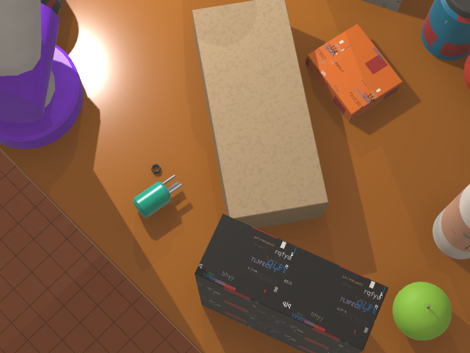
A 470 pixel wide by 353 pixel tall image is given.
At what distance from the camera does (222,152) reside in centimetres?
90.4

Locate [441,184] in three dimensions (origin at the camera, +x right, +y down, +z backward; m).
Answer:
(0.235, 0.009, -0.966)

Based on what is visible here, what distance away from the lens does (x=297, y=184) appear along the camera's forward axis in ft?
2.936

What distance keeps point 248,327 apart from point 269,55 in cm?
29.7

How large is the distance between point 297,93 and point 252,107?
5.1 centimetres

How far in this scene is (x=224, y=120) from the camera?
914 mm

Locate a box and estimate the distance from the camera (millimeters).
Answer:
(286, 290), 727 millimeters

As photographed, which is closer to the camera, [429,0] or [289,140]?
[289,140]

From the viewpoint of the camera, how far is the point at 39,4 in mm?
748

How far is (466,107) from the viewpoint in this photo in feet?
3.254

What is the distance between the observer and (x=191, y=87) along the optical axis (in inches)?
39.24

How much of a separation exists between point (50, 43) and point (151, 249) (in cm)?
24.7

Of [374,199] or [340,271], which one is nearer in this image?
[340,271]

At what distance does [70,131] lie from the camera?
0.980 m

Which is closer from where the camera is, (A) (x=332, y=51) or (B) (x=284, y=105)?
(B) (x=284, y=105)

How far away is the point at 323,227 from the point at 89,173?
0.271 m

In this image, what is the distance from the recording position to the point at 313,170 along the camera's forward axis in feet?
2.950

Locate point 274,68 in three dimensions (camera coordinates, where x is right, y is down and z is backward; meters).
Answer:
(0.043, -0.119, -0.932)
